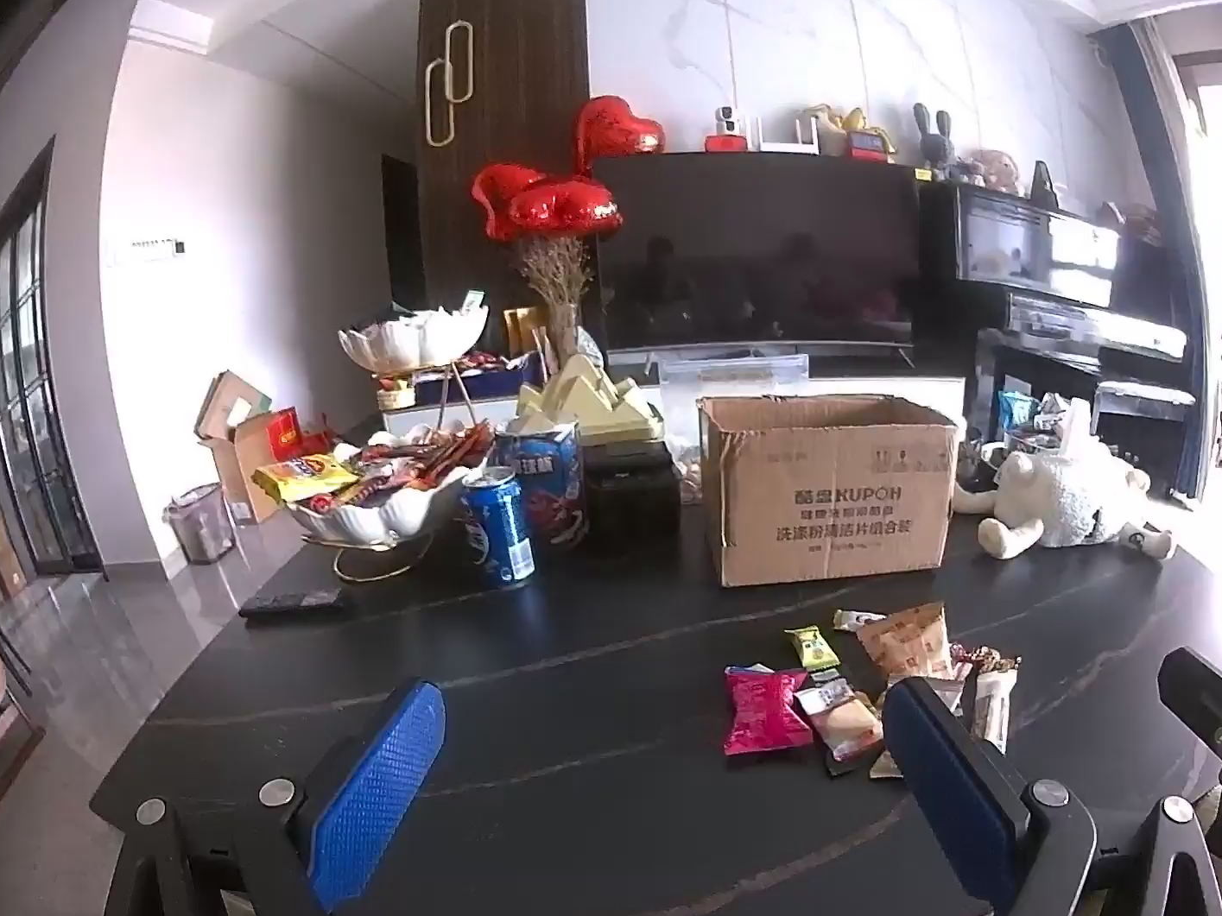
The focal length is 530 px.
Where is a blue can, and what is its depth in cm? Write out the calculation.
Position in the image: (494, 514)
Edges: (466, 532), (525, 521)
Size in the image = √((525 - 466)² + (532 - 521)²) = 60 px
True size ≈ 5.9 cm
Depth = focal length · true size / size in the image = 530 · 5.9 / 60 = 52.1 cm
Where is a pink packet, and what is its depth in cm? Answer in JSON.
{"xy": [767, 724], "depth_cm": 31.6}
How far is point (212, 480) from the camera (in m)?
1.690
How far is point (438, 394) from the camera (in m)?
1.535
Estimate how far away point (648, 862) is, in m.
0.252
